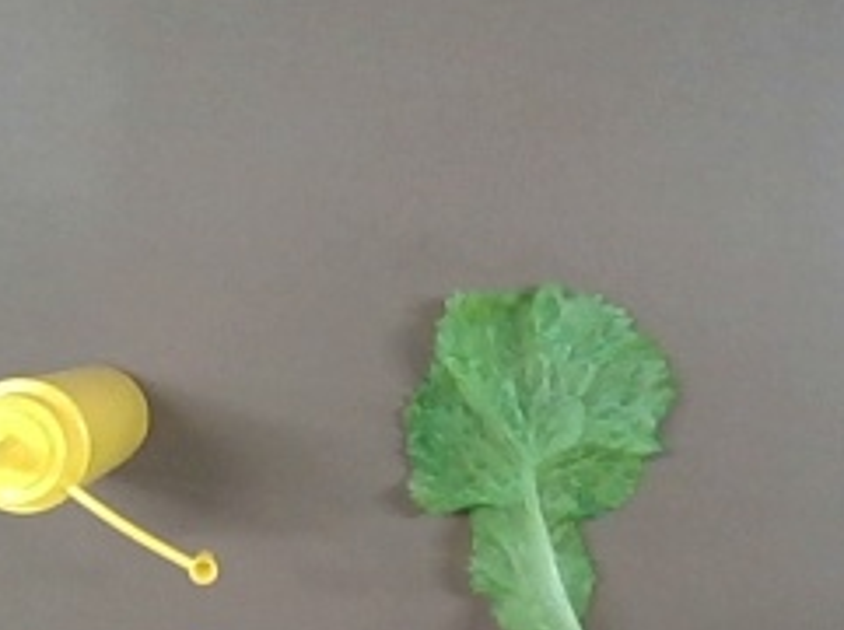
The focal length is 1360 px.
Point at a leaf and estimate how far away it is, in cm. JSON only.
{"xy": [534, 421], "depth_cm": 59.4}
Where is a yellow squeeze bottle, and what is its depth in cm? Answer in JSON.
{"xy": [33, 439], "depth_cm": 46.5}
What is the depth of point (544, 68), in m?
0.602
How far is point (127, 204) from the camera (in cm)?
60.8
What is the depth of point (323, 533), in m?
0.622
